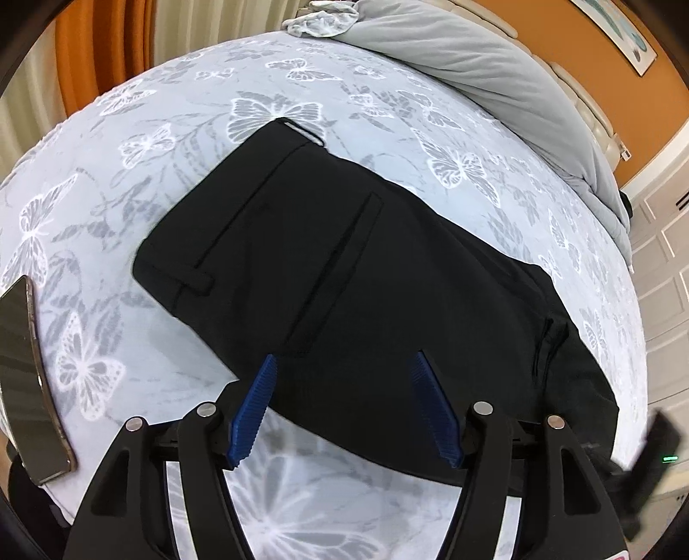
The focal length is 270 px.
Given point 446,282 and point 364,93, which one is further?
point 364,93

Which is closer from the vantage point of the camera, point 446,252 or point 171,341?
point 171,341

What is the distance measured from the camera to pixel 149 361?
134mm

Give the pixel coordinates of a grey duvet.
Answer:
[474,73]

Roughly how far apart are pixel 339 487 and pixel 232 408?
0.379 ft

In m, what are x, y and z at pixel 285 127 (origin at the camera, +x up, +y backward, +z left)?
(0.137, -0.192, 0.051)

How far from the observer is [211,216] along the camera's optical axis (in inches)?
5.65

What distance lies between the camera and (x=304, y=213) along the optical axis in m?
0.17

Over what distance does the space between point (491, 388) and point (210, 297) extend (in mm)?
223

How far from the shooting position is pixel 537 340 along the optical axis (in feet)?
0.78

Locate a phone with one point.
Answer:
(26, 379)

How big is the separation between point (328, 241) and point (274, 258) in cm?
3.9

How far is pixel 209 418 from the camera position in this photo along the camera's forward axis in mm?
67

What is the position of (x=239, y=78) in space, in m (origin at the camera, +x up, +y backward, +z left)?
(0.326, -0.291, 0.164)

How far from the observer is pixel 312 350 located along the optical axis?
152 millimetres

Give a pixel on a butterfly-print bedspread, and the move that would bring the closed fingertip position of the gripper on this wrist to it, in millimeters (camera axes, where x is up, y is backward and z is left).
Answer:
(129, 181), offset (135, -41, 200)

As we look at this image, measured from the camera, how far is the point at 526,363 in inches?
8.65

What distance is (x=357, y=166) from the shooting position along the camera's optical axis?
214mm

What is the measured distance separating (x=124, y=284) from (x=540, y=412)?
1.302 ft
